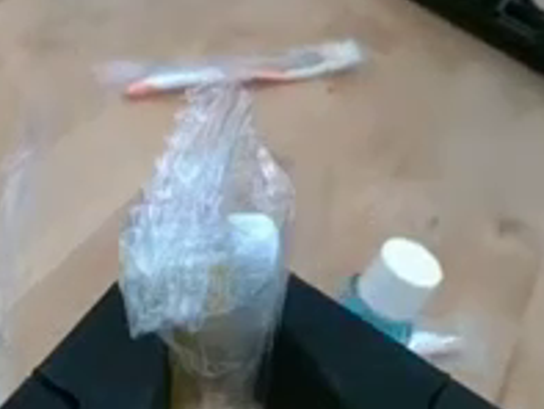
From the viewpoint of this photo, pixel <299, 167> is 50.6 centimeters away.
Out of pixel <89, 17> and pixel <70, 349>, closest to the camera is pixel <70, 349>.
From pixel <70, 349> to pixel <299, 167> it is 42.8 centimeters.
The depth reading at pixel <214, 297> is 9.0 centimeters.
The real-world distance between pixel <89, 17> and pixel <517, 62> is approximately 35.7 centimeters.
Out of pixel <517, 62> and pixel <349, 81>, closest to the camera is pixel <349, 81>.
